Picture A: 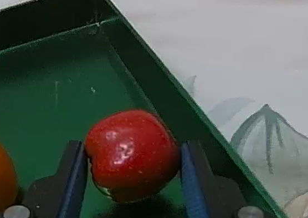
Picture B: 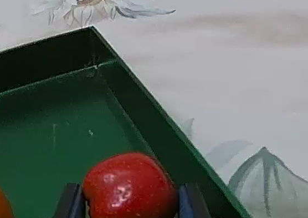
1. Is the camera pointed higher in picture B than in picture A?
yes
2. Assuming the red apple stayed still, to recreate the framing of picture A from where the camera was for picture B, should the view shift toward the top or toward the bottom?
toward the bottom
